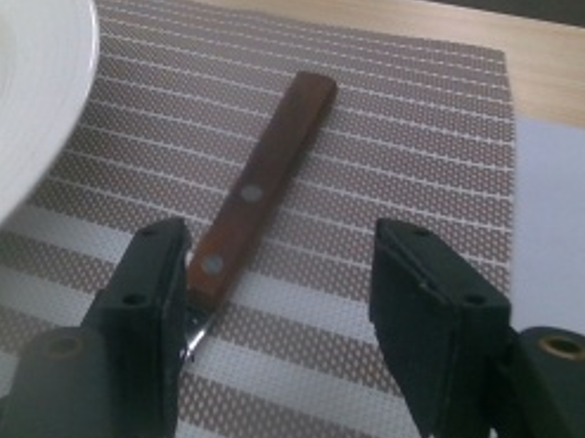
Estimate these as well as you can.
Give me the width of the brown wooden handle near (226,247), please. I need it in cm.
My estimate is 1.4 cm.
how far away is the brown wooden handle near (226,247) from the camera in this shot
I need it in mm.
Somewhere near 144 mm.
